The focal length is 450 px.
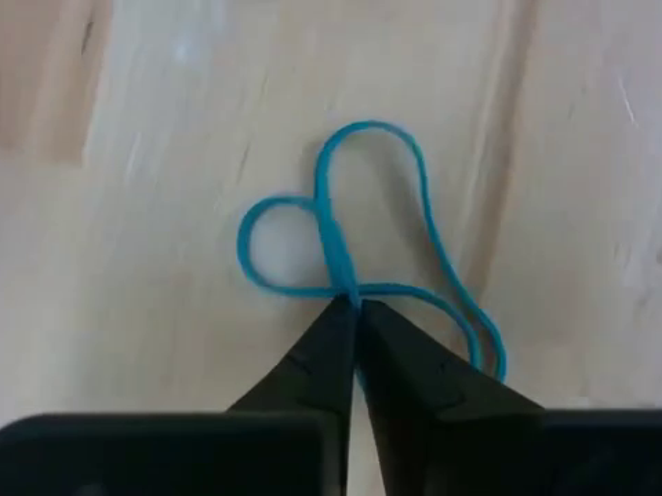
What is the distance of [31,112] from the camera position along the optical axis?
10.8 cm

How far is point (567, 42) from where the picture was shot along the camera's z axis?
97mm

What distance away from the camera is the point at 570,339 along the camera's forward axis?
9.9 cm

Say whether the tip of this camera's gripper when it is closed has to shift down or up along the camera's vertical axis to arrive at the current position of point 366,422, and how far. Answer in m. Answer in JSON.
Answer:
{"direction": "down", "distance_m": 0.021}

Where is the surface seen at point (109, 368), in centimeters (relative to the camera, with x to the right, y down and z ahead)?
(-5.4, 3.0, 10.8)

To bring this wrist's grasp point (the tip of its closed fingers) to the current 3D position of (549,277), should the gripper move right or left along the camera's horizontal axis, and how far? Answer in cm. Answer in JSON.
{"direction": "right", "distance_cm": 4.0}

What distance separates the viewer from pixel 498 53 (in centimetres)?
9.9

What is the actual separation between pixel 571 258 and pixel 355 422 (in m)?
0.060

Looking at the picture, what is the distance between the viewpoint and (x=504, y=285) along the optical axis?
10.0 centimetres

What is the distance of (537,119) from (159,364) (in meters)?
0.104

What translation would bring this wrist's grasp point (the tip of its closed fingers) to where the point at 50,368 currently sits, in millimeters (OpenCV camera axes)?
(-78, 12, 0)

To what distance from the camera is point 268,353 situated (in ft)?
0.343

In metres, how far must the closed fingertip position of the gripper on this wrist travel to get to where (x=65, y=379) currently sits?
0.076

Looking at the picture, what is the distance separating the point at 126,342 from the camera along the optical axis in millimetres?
108

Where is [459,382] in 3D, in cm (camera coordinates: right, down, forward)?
(1.9, 2.0, 6.7)

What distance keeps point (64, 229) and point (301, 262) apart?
0.059 metres

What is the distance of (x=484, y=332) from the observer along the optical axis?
100mm

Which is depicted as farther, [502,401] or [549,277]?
[549,277]

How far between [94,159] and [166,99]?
2.3cm

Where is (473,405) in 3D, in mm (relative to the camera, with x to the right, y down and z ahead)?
(19, 21, 61)

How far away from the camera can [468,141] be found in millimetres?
100

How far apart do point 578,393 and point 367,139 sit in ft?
0.241

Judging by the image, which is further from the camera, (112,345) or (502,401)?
(112,345)

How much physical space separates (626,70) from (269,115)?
0.078 metres
